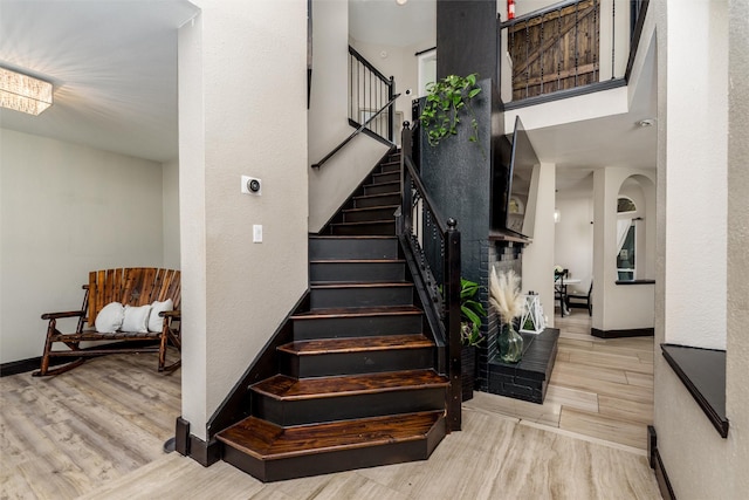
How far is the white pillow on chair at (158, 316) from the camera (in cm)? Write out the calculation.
Endpoints: (166, 300), (159, 333)
Actual size ≈ 34.8 cm
Size in pixels = sqrt((166 - 159)^2 + (333 - 300)^2) = 34 px
Focal length ≈ 350 px
Distance = focal length * actual size / size in pixels = 350 * 34.8 / 34 = 358.2 cm
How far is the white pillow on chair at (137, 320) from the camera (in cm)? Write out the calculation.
Endpoints: (120, 331), (151, 305)
Actual size ≈ 40.4 cm
Size in pixels = sqrt((151 - 120)^2 + (331 - 305)^2) = 40 px
Distance = focal length * actual size / size in pixels = 350 * 40.4 / 40 = 353.5 cm
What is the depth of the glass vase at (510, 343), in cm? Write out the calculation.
Endpoints: (510, 324), (510, 363)
Actual size ≈ 33.7 cm
Size in pixels = 363 - 324 = 39 px
Distance = focal length * actual size / size in pixels = 350 * 33.7 / 39 = 302.4 cm
